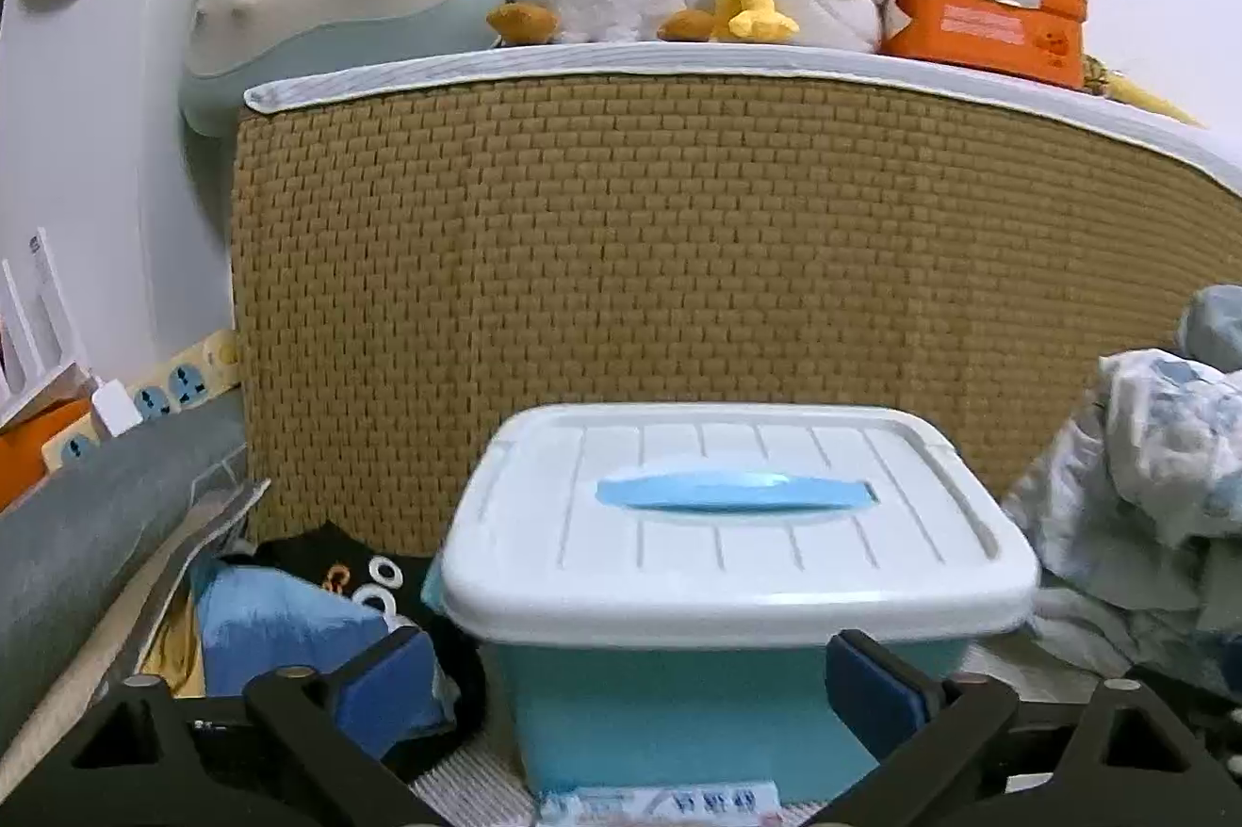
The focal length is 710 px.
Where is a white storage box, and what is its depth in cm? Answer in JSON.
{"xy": [661, 573], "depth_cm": 27.5}
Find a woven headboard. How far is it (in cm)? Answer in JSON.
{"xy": [450, 258], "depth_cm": 49.2}
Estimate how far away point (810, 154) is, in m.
0.47
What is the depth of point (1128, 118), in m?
0.45
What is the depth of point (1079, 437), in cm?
40.2
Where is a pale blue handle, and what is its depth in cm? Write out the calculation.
Pixel: (671, 492)
Opposite edges: (596, 492), (872, 492)
Size in the image = 872 - 596 = 276 px
True size ≈ 13.8 cm
Depth = focal length × true size / size in the image = 710 × 13.8 / 276 = 35.5 cm
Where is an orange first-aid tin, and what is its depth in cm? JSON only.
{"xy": [964, 3], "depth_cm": 45.9}
